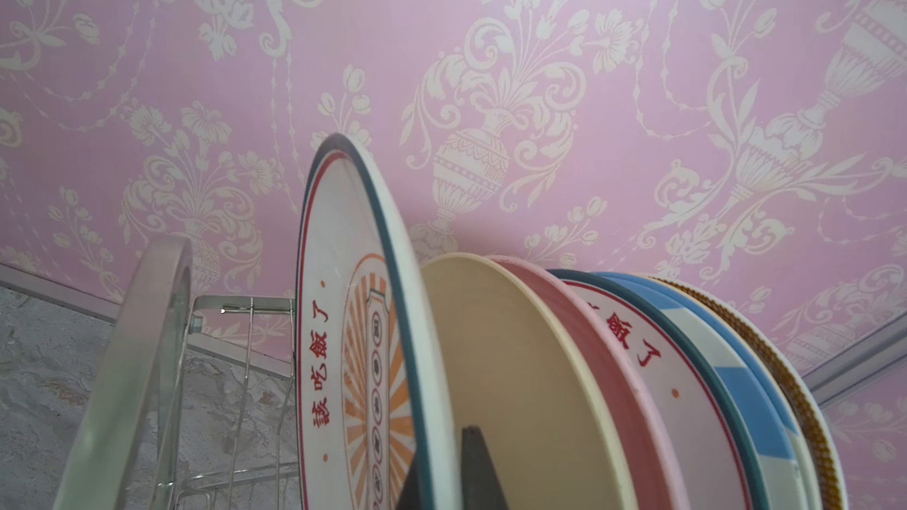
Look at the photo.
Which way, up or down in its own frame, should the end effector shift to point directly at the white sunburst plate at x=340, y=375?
down

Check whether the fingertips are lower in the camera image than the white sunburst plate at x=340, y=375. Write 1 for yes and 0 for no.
1

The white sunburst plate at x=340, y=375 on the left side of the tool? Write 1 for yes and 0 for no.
1

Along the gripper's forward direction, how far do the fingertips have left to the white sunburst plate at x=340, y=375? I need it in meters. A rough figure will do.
0.07 m

